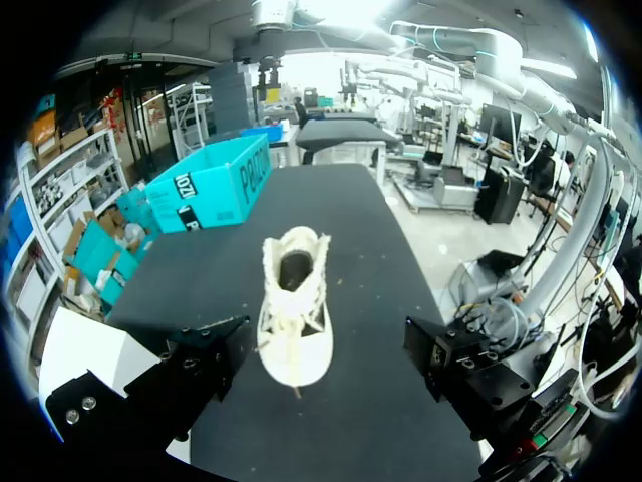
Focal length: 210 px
### Need depth of the shoebox at pixel (x=206, y=185) from the camera. Report lengths in centimeters.
41.8

### For this image, determine the depth of the shoe at pixel (x=293, y=321). Report lengths in centimeters.
23.0

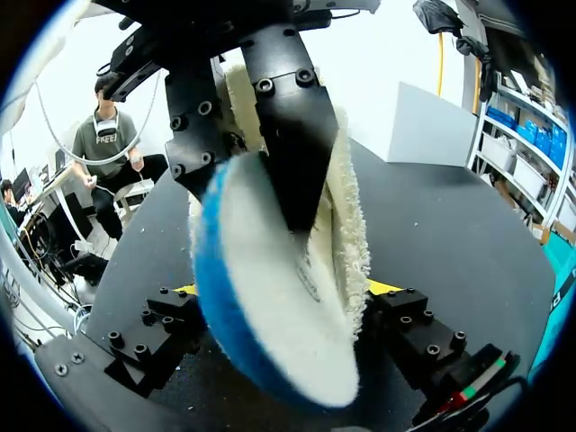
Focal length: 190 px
### Need depth of the surface at (x=178, y=187) from the camera. Report lengths in centimeters.
22.3

### For this image, determine the depth of the surface at (x=389, y=148). Report lengths in centimeters.
26.6

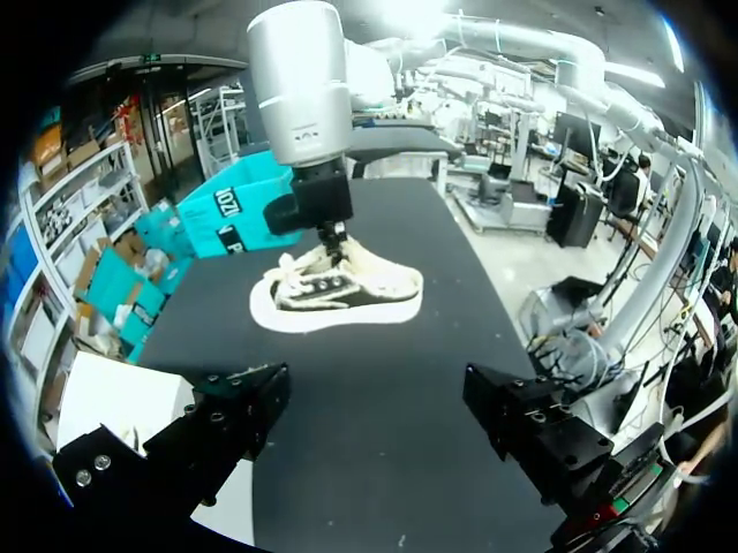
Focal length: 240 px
### Need depth of the shoe at pixel (x=346, y=294) from the camera. Report lengths in centimeters.
30.9

### For this image, determine the depth of the surface at (x=438, y=165). Report lengths in centimeters.
134.4

